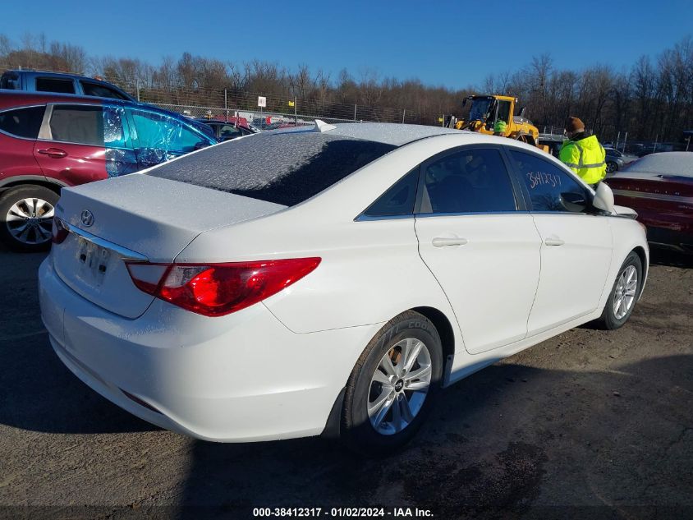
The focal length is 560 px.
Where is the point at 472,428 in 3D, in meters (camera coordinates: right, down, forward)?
(0.70, 0.94, 3.12)

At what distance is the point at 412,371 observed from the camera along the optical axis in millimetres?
2822

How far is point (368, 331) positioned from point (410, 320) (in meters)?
0.29

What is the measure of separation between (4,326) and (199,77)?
3415 centimetres

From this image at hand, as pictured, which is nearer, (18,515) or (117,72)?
(18,515)

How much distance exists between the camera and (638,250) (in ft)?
15.9

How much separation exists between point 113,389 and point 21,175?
4453 mm

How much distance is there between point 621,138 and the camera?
60.6 m

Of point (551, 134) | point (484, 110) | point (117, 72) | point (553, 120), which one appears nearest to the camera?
point (484, 110)

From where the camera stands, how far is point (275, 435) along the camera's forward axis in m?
2.30

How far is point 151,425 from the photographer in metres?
2.95

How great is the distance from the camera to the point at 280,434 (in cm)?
230

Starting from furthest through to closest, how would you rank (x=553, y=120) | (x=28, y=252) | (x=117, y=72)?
1. (x=553, y=120)
2. (x=117, y=72)
3. (x=28, y=252)

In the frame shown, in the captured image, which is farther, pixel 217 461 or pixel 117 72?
pixel 117 72

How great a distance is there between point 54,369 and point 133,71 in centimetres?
3081

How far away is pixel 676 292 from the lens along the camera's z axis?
20.3ft

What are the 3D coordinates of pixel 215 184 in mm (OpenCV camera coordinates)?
(-681, -393, 2913)

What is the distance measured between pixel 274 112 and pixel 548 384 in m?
31.3

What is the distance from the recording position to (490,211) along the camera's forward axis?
127 inches

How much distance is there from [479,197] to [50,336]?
94.0 inches

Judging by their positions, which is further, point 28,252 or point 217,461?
point 28,252

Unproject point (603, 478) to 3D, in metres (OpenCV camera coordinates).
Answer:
(1.25, 1.06, 2.72)

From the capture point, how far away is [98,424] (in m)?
2.93
